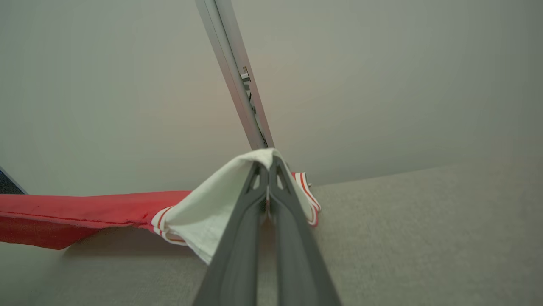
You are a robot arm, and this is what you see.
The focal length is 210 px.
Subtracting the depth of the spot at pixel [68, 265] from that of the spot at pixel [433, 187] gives -3.9 cm.
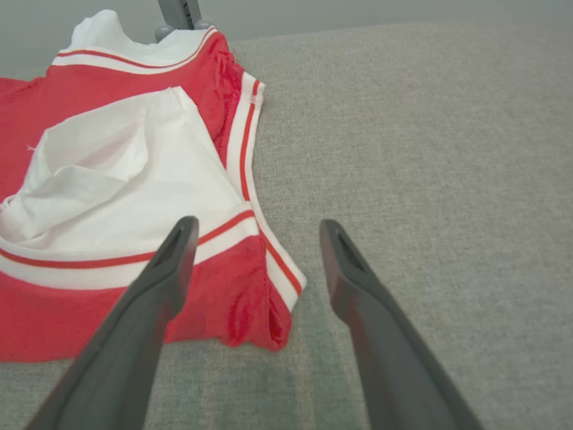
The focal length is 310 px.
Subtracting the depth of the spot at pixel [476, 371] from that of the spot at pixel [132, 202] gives 2.6 cm.
